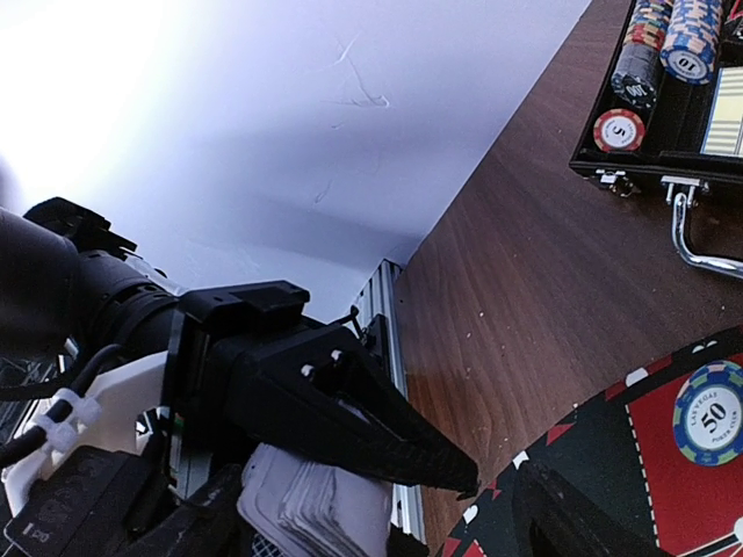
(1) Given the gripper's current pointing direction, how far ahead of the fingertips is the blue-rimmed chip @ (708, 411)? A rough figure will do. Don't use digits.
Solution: two centimetres
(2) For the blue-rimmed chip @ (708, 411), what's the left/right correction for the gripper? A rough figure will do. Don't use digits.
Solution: thirteen centimetres right
